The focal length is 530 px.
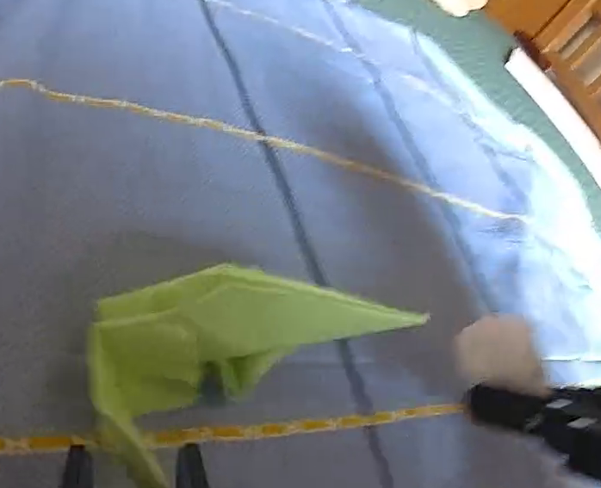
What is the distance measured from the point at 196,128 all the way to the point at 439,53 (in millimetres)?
500

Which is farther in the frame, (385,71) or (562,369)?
(385,71)

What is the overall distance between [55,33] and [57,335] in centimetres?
17.6

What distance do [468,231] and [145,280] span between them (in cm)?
28.1

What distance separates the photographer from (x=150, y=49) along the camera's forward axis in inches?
11.11

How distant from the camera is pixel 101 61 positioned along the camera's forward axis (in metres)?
0.250

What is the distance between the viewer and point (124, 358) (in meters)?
0.145

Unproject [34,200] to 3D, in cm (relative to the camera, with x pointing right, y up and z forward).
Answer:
(-9.6, 1.9, 17.7)

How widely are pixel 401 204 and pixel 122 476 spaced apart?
0.845 ft

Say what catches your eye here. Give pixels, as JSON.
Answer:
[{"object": "green paper napkin", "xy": [214, 336]}]

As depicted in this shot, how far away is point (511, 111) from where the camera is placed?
0.810 metres

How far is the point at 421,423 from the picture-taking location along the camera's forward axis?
0.241m

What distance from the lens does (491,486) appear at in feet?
0.830

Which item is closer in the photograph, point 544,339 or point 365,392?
point 365,392

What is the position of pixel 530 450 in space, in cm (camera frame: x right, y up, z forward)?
(15.5, -11.8, 29.7)

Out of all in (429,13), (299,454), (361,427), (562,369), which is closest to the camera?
(299,454)

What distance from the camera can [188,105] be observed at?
26.9cm

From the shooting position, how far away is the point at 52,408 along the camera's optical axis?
140 mm
